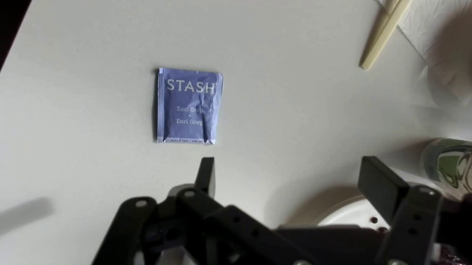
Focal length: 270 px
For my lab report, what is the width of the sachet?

6.5 cm.

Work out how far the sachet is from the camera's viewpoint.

28.1 cm.

